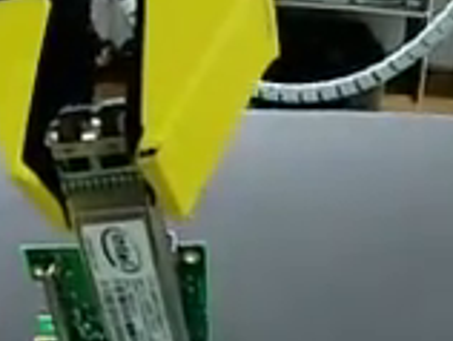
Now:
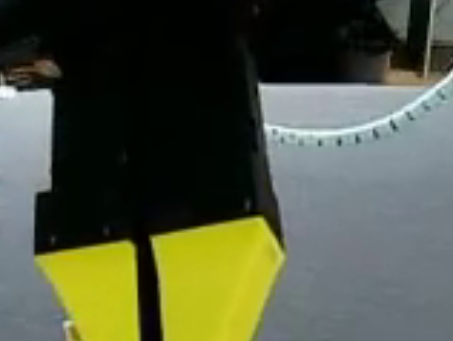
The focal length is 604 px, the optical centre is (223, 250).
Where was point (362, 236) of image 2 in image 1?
[340, 260]
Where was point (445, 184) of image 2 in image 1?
[425, 209]
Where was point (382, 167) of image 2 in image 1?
[363, 192]
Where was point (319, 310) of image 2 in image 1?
[294, 333]
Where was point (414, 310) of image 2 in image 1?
[388, 333]
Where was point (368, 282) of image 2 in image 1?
[343, 305]
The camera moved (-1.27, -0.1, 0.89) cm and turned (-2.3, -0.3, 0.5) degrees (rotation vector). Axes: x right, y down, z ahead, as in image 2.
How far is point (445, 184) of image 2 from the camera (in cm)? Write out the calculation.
Same point in image 1: (425, 209)
Lens distortion: too large to triangulate
Estimated depth: about 48.3 cm
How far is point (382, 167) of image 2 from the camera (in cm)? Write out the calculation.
Same point in image 1: (363, 192)
Lens distortion: too large to triangulate
Estimated depth: about 50.3 cm
